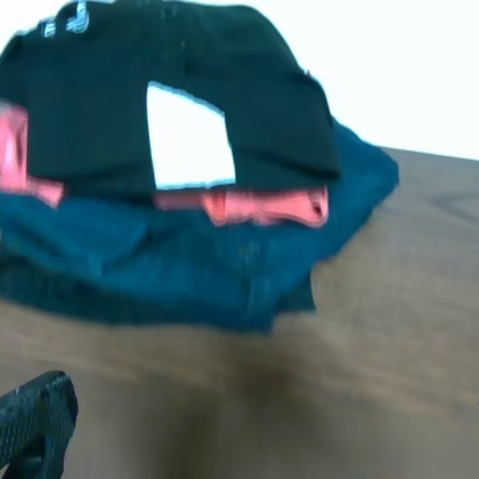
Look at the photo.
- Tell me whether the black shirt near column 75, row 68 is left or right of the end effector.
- The answer is left.
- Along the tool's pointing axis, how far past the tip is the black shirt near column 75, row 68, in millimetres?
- The black shirt near column 75, row 68: 218 millimetres.
